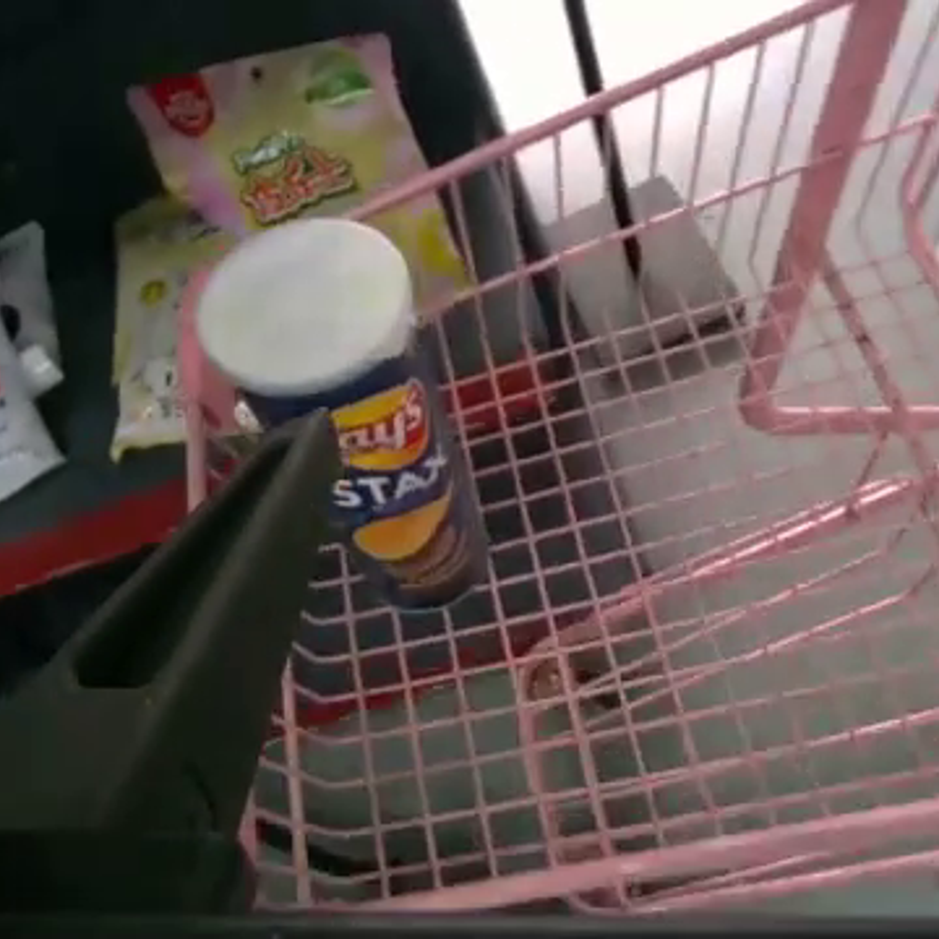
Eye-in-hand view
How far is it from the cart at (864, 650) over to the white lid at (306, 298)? approximately 31.8 inches
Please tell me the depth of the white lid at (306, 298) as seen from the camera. approximately 10.9 inches
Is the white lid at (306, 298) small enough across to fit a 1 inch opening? no
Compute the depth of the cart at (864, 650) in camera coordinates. approximately 37.0 inches
